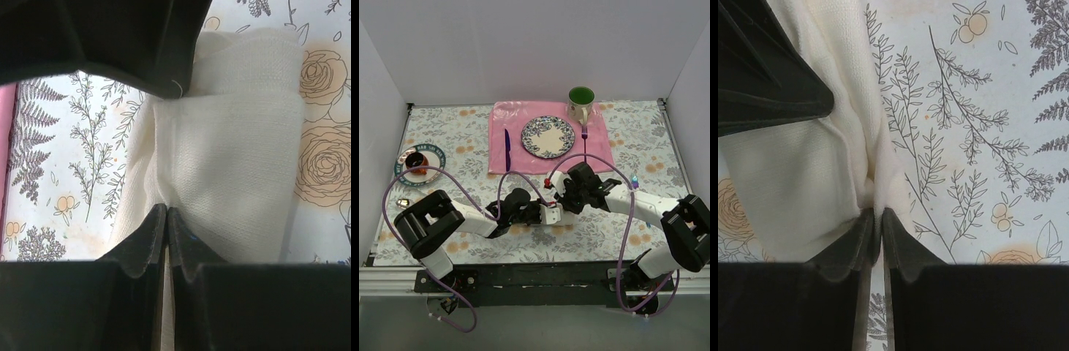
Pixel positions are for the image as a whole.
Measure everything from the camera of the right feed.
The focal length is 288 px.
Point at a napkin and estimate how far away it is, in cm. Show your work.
Pixel: (792, 176)
Edge pixels: (720, 147), (882, 106)
Size in the image = √((882 - 720)² + (147 - 106)²) = 167 px
True size ≈ 8.4 cm
Distance from the camera = focal length · true size / size in the image = 288 · 8.4 / 167 = 14.5 cm
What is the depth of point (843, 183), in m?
0.140
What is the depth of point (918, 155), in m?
0.163
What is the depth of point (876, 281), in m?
0.182
